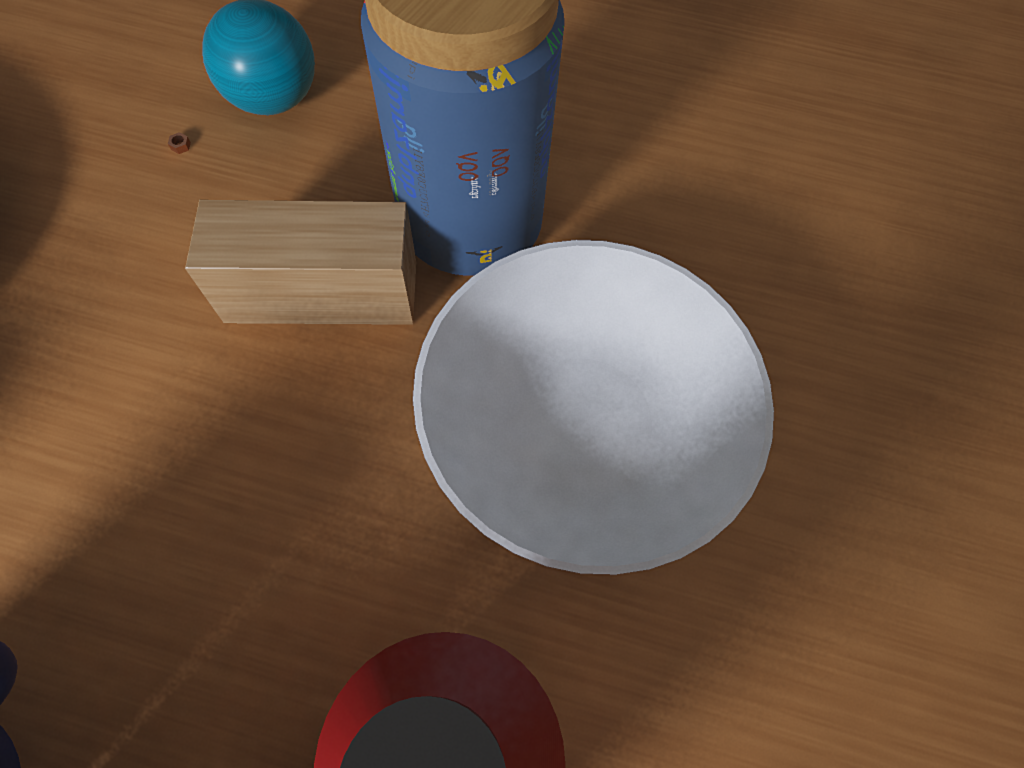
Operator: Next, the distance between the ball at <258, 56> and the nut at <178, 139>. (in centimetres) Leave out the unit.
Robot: 7.2
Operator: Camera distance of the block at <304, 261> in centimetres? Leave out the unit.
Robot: 30.8
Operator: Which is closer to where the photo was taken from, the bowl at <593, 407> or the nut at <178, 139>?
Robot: bowl
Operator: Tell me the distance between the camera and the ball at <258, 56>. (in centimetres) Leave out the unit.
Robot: 35.8
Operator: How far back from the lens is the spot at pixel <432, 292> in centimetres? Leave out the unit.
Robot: 36.1
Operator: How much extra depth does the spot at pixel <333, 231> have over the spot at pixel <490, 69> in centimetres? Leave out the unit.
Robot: 6.6
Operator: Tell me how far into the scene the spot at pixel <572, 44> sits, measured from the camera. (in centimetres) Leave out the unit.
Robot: 43.3
